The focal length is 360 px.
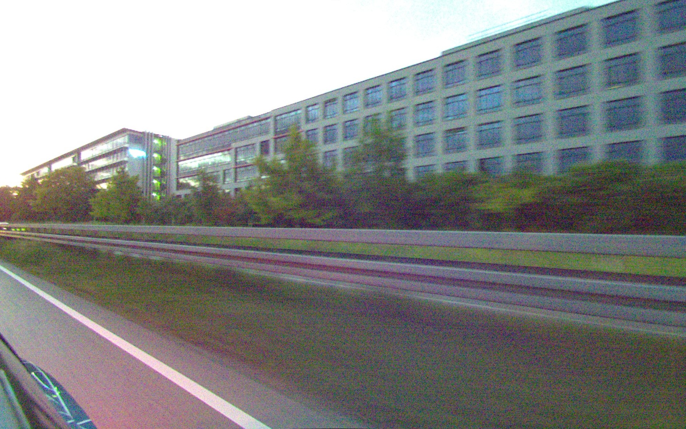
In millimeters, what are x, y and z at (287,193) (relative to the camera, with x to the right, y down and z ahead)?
(-5295, -1971, 37411)

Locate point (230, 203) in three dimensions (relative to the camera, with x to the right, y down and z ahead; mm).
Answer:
(-14122, -1193, 47239)

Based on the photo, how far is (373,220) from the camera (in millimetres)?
31383

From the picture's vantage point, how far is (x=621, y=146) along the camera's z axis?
1153 inches

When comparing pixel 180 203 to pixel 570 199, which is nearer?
pixel 570 199

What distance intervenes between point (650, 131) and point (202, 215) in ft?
144

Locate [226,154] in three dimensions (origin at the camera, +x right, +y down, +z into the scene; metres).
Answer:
(-19.48, -10.05, 62.61)

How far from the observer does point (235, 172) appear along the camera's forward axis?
61572 mm

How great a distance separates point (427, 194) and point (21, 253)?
80.5 ft

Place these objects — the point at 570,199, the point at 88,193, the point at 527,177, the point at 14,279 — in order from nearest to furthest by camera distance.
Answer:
the point at 14,279, the point at 570,199, the point at 527,177, the point at 88,193

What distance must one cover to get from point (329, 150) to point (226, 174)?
23772mm

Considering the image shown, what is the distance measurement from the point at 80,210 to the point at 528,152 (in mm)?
81780

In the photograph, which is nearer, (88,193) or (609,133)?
(609,133)

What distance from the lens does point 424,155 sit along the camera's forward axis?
129 ft

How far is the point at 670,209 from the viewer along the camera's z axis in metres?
19.2

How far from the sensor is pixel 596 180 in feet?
72.7

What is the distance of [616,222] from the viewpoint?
69.5 feet

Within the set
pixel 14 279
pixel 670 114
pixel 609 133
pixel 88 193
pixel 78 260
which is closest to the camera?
pixel 14 279

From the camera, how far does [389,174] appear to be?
88.6 ft

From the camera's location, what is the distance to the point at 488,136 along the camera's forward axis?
3948cm

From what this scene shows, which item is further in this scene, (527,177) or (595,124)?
(595,124)

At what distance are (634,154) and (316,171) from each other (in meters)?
28.5

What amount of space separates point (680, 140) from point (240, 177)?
54.2 meters
